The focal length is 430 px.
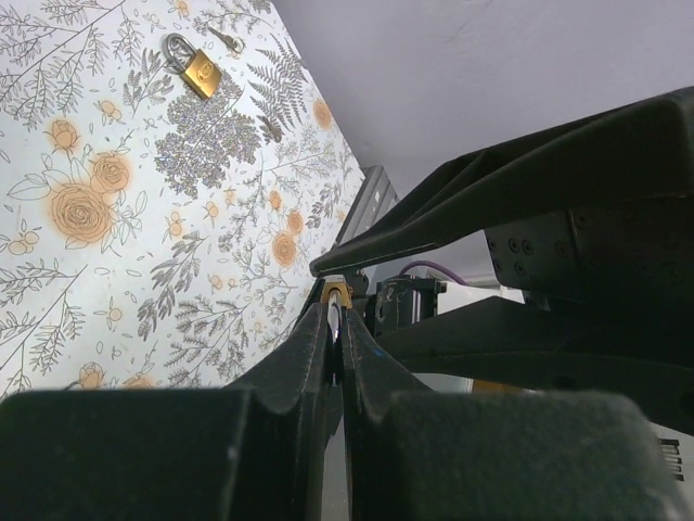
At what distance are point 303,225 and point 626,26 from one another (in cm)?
42.0

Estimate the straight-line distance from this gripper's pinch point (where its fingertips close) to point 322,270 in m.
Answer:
0.02

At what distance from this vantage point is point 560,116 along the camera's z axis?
55.6 cm

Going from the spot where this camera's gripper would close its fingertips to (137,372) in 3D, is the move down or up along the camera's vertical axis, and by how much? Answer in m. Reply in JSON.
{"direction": "down", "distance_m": 0.065}

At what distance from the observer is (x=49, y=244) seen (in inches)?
11.10

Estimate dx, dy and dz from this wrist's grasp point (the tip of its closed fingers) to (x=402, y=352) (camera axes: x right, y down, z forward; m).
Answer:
(0.025, 0.015, 0.010)

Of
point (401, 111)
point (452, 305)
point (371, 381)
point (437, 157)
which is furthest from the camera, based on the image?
point (437, 157)

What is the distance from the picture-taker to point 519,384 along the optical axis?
5.39 inches

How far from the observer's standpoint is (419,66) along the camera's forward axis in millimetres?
561

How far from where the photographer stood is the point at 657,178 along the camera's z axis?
3.66 inches

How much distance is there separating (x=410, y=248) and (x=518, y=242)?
0.181 ft

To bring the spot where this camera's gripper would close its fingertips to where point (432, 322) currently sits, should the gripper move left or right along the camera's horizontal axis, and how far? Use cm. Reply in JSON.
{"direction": "right", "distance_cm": 4.1}

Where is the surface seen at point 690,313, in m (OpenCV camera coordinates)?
(0.093, 0.013, 0.111)

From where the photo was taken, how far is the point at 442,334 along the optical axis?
16.4 centimetres

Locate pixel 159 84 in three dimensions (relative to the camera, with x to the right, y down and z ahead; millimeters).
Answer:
(-156, -157, 369)

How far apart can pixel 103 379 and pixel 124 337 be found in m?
0.03

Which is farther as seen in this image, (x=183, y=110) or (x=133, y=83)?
(x=183, y=110)

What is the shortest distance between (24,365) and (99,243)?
94mm

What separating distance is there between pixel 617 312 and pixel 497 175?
0.196ft

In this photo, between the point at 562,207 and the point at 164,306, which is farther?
the point at 164,306

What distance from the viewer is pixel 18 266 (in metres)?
0.27

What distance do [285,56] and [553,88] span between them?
33.9cm

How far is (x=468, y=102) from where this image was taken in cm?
58.0

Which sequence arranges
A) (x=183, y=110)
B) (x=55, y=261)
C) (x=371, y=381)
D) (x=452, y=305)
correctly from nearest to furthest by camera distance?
(x=371, y=381)
(x=55, y=261)
(x=183, y=110)
(x=452, y=305)

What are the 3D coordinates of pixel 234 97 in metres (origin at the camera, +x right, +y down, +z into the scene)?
(-0.109, -0.175, 0.444)

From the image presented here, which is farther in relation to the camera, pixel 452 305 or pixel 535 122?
pixel 535 122

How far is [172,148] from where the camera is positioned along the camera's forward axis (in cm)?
37.3
